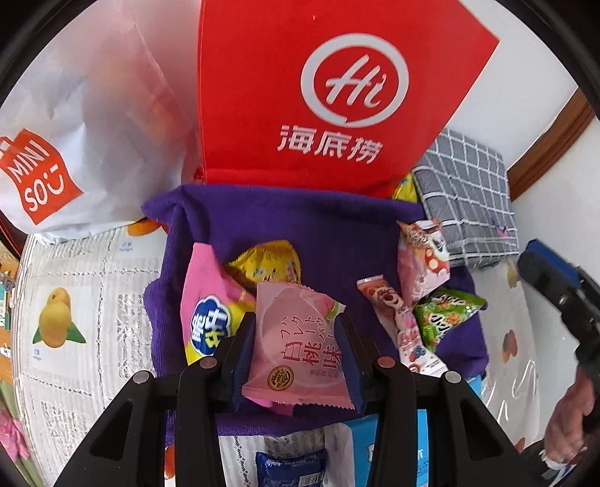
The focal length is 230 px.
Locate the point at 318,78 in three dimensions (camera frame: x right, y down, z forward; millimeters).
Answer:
(16, -125, 122)

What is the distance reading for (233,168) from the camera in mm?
196

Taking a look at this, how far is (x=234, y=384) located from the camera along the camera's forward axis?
0.071 m

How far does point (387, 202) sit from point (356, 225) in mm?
46

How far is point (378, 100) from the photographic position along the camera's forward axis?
0.139m

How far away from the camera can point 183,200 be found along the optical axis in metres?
0.183

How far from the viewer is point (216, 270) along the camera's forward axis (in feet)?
0.452

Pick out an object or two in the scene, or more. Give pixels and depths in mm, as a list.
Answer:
- flat pale-pink peach packet (296, 348): 97 mm
- purple cloth (338, 240): 240 mm

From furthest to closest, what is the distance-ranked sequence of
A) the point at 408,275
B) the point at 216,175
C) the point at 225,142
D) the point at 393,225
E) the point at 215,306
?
the point at 393,225 → the point at 408,275 → the point at 216,175 → the point at 225,142 → the point at 215,306

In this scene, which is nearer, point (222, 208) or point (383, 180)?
point (222, 208)

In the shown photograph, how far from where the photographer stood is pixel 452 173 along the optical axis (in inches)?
10.95

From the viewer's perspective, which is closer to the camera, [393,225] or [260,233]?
[260,233]

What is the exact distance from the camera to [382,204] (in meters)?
0.245

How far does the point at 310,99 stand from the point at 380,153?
9.1 centimetres

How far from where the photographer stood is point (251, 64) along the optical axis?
0.347 ft

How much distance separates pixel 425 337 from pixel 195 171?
30.0cm

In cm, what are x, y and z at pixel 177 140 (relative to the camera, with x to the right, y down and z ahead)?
(-11.0, -11.2, 17.4)

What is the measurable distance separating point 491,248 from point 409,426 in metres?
0.347
